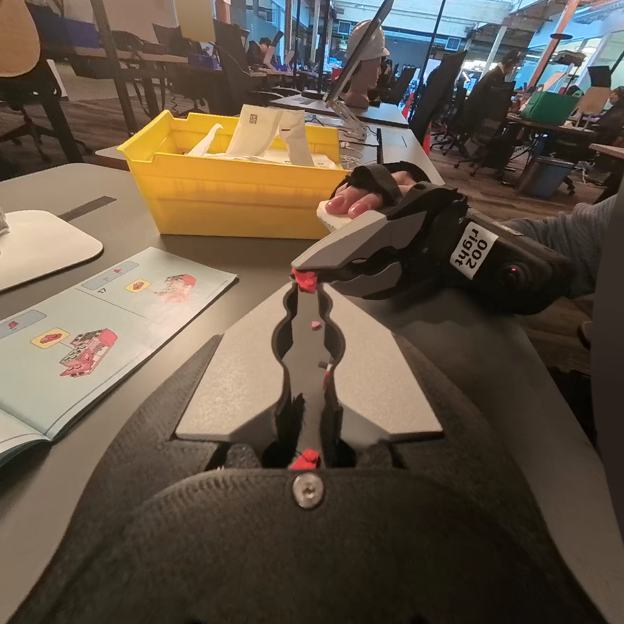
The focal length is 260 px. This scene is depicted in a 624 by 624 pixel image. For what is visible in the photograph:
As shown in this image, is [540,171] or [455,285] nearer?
[455,285]

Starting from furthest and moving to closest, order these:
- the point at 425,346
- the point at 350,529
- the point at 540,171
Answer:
the point at 540,171, the point at 425,346, the point at 350,529

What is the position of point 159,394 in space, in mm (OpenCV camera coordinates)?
(-43, 23, 73)

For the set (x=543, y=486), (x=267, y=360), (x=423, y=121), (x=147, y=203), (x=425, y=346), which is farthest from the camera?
(x=423, y=121)

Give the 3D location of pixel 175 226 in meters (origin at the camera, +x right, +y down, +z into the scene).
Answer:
(-0.178, -0.112, 0.343)

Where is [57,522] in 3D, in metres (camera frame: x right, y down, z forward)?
(-0.130, 0.107, 0.133)

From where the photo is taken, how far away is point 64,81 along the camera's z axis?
379.8cm

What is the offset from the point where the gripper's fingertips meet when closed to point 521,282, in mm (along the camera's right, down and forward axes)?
(145, -5, 29)

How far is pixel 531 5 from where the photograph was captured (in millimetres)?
4426

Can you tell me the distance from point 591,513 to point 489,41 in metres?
7.365

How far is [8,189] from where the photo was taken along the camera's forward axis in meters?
0.393

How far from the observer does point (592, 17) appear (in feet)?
13.825

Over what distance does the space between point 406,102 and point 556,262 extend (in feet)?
16.858

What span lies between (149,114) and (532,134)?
4841 millimetres

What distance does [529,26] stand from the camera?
14.728ft

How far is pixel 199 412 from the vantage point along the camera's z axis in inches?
2.69

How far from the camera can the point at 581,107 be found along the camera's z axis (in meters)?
2.970

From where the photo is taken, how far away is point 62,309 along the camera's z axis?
234 millimetres

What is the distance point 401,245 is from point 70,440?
0.815ft

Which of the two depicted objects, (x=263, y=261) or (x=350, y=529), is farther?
(x=263, y=261)

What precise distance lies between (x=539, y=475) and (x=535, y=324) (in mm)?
1665

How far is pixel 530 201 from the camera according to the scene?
323.7cm

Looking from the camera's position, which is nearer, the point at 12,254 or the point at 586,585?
the point at 586,585

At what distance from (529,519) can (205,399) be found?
0.075 meters

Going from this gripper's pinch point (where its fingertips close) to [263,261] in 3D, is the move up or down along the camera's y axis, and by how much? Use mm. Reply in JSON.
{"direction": "up", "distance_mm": 49}

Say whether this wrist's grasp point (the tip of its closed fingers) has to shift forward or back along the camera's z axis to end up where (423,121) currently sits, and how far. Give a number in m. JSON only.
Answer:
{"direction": "forward", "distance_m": 1.498}

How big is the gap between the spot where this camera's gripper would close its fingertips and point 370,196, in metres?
0.077
